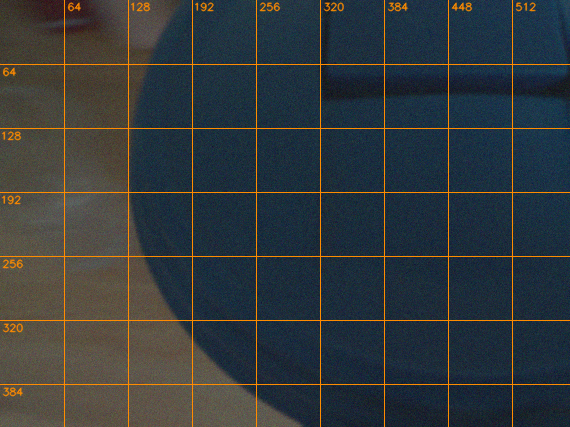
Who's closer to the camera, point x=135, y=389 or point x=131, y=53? point x=135, y=389
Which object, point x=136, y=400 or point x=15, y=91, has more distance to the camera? point x=15, y=91
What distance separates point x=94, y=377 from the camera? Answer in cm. 39.0
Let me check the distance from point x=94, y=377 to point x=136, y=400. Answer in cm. 3.5
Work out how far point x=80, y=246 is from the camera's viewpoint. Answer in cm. 43.1
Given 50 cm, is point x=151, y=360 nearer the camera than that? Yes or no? yes
